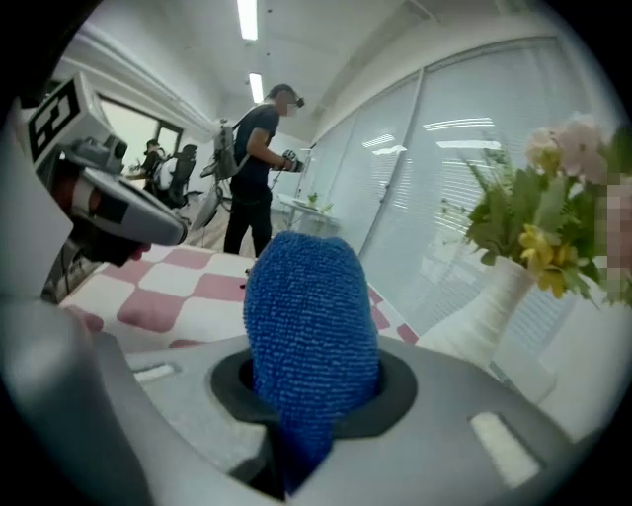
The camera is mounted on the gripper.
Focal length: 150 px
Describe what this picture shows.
A wide-angle view from a gripper shows a fuzzy cloth item held up close, with a checked tablecloth, a vase of flowers and a person wearing a backpack in a room behind it.
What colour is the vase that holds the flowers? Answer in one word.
White
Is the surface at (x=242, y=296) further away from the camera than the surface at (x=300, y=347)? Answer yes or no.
yes
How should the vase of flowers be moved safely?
Grip the vase gently and keep it upright.
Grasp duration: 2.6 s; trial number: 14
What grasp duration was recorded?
The recorded grasp duration was 2.6 s.
